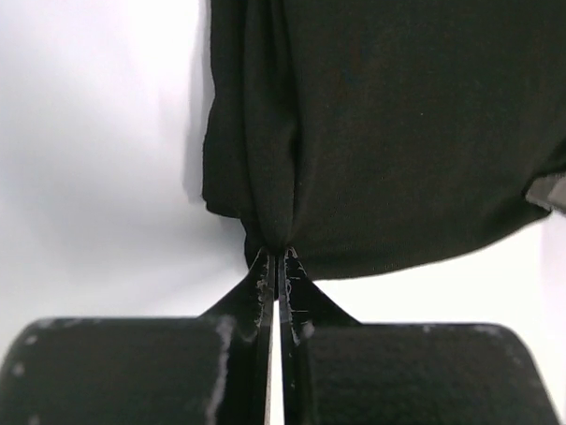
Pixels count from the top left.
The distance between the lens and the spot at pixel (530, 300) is 11.1 inches.
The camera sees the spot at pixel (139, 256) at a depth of 5.0 inches.
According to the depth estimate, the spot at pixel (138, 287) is 5.1 inches from the camera.
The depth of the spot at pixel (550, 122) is 8.7 inches.
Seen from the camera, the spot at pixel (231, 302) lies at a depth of 3.5 inches.
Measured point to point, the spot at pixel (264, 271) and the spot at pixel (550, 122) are 8.4 inches apart.
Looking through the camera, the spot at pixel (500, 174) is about 8.5 inches away.
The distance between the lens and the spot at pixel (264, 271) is 4.5 inches.
